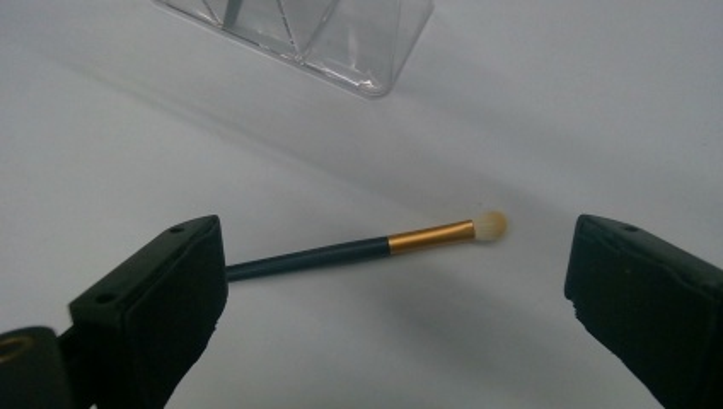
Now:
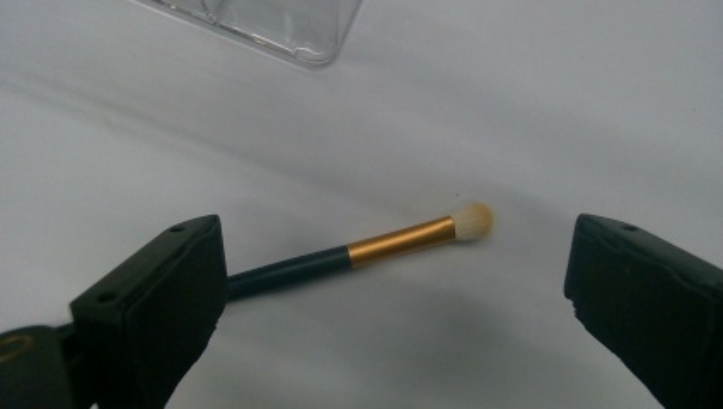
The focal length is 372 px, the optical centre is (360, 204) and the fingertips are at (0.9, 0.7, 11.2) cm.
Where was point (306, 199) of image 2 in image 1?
[349, 198]
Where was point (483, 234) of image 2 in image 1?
[498, 236]
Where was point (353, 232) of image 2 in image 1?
[386, 227]
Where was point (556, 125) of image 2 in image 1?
[570, 146]
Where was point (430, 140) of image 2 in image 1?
[459, 157]
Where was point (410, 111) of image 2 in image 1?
[445, 133]
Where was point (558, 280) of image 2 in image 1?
[559, 280]
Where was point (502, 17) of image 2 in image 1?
[530, 60]
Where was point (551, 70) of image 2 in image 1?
[570, 103]
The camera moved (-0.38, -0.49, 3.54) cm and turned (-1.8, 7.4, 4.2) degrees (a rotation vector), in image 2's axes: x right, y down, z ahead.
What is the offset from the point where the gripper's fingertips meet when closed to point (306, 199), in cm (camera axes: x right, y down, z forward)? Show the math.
Match in image 1: (349, 198)
Lens distortion: small
Without the rotation = (349, 198) rotated by (1.8, -7.4, -4.2) degrees = (300, 189)
Disparity in y = 189 - 199 = -10 px
Pixels from centre = 189 - 204 = -15 px
Depth = (focal length × move down - pixels from centre × move ahead) / disparity = (372 × (-0.49) - (-15) × 3.54) / (-10) = (-182.28 - (-53.1)) / (-10) = -129.18 / (-10) = 12.9 cm
Right of the camera = (x - centre x) × depth / focal length = (306 - 360) × 12.9 / 372 = -1.9 cm
Down from the camera = (y - centre y) × depth / focal length = (199 - 204) × 12.9 / 372 = -0.2 cm
From the fingertips = (right, down, depth) - fingertips = (-1.9, -0.2, 12.9) - (0.9, 0.7, 11.2) = (-2.8, -0.9, 1.7) cm
Between the fingers? no
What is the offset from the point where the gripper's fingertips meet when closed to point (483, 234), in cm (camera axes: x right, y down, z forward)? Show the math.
Match in image 1: (498, 236)
Lens distortion: small
Without the rotation = (498, 236) rotated by (1.8, -7.4, -4.2) degrees = (447, 215)
Disparity in x = 447 - 483 = -36 px
Pixels from centre = 447 - 360 = 87 px
Depth = (focal length × move right - pixels from centre × move ahead) / disparity = (372 × (-0.38) - 87 × 3.54) / (-36) = (-141.36 - 307.98) / (-36) = -449.34 / (-36) = 12.5 cm
Right of the camera = (x - centre x) × depth / focal length = (483 - 360) × 12.5 / 372 = 4.1 cm
Down from the camera = (y - centre y) × depth / focal length = (234 - 204) × 12.5 / 372 = 1.0 cm
From the fingertips = (right, down, depth) - fingertips = (4.1, 1.0, 12.5) - (0.9, 0.7, 11.2) = (3.2, 0.3, 1.3) cm
Between the fingers? maybe
